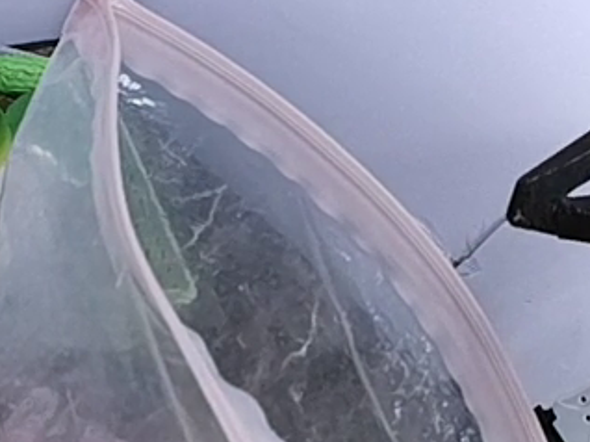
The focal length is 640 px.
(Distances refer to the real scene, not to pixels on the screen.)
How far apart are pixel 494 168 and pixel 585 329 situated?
24.6cm

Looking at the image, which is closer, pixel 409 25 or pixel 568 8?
pixel 568 8

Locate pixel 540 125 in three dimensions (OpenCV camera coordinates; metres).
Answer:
(0.292, -0.118, 0.719)

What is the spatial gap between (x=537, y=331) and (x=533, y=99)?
0.988 ft

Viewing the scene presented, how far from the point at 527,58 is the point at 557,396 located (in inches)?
17.72

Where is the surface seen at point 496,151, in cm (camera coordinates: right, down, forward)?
(24.3, -8.7, 74.6)

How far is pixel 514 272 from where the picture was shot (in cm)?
78.2

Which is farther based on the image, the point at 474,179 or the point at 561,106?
the point at 474,179

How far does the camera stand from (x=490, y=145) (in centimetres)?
74.6

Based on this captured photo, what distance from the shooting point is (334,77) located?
784mm

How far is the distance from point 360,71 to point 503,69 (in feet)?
0.569

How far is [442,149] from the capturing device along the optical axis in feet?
2.511

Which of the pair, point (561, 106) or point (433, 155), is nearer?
point (561, 106)

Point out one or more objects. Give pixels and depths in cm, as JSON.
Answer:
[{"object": "cucumber", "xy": [6, 73], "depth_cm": 51.5}]

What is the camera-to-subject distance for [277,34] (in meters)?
0.791

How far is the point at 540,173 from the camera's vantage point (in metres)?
0.157

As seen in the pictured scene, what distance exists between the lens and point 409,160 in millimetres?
783

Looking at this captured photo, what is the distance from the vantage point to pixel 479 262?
0.792m
